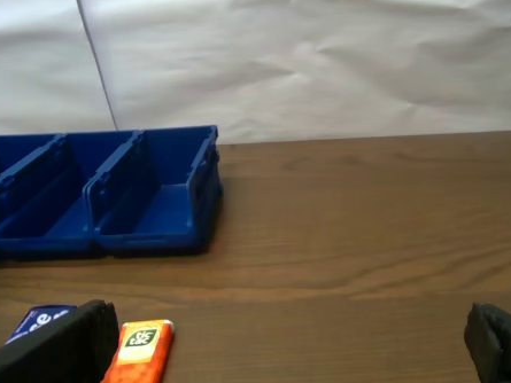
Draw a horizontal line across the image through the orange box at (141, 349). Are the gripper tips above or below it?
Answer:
The gripper tips appear above the orange box at (141, 349) in the image.
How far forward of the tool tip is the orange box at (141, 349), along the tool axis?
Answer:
Counting only the direction the gripper points, the orange box at (141, 349) is ahead of the jaw tips by 104 mm.
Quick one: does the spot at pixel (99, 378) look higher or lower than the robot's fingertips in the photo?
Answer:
In the photo, the spot at pixel (99, 378) appears lower than the robot's fingertips.
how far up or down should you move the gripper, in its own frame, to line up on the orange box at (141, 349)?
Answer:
In the gripper frame, the vertical correction needed to align with the orange box at (141, 349) is 151 mm down.
